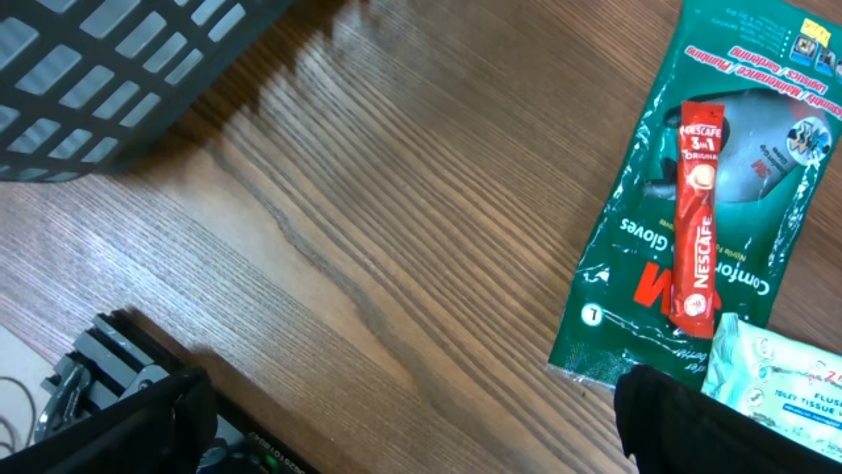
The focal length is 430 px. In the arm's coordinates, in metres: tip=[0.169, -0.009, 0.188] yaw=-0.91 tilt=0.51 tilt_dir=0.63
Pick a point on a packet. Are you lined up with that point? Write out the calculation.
Packet: at (753, 59)
Spot straight below the gripper: (416, 301)
Error right in the image ≈ 0.227 m
Error up in the image ≈ 0.166 m
Image right, in the arm's axes = (cos(yaw), sin(yaw)) = (cos(-0.91), sin(-0.91)) = (0.614, -0.790)
Image up, in the arm's axes = (-sin(yaw), cos(yaw)) = (0.790, 0.614)
Move = error right · image right + error up · image up = 0.227 · (0.614, -0.790) + 0.166 · (0.790, 0.614) = (0.271, -0.077) m
Goal = tip + move = (0.169, -0.009) + (0.271, -0.077) = (0.440, -0.086) m
Length of the move = √(0.271² + (-0.077)²) = 0.282 m
Lined up (within 0.02 m)? 0.282 ≥ 0.02, so no
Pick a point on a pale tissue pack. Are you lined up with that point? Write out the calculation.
Pale tissue pack: at (772, 377)
Spot straight below the gripper: (416, 301)
Error right in the image ≈ 0.223 m
Error up in the image ≈ -0.043 m
Image right, in the arm's axes = (cos(yaw), sin(yaw)) = (cos(-0.91), sin(-0.91)) = (0.614, -0.790)
Image up, in the arm's axes = (-sin(yaw), cos(yaw)) = (0.790, 0.614)
Move = error right · image right + error up · image up = 0.223 · (0.614, -0.790) + (-0.043) · (0.790, 0.614) = (0.103, -0.203) m
Goal = tip + move = (0.169, -0.009) + (0.103, -0.203) = (0.272, -0.212) m
Length of the move = √(0.103² + (-0.203)²) = 0.228 m
Lined up (within 0.02 m)? 0.228 ≥ 0.02, so no
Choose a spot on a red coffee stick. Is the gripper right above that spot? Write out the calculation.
Red coffee stick: at (703, 116)
Spot straight below the gripper: (416, 301)
Error right in the image ≈ 0.190 m
Error up in the image ≈ 0.126 m
Image right, in the arm's axes = (cos(yaw), sin(yaw)) = (cos(-0.91), sin(-0.91)) = (0.614, -0.790)
Image up, in the arm's axes = (-sin(yaw), cos(yaw)) = (0.790, 0.614)
Move = error right · image right + error up · image up = 0.190 · (0.614, -0.790) + 0.126 · (0.790, 0.614) = (0.216, -0.073) m
Goal = tip + move = (0.169, -0.009) + (0.216, -0.073) = (0.385, -0.082) m
Length of the move = √(0.216² + (-0.073)²) = 0.228 m
Lined up (within 0.02 m)? 0.228 ≥ 0.02, so no
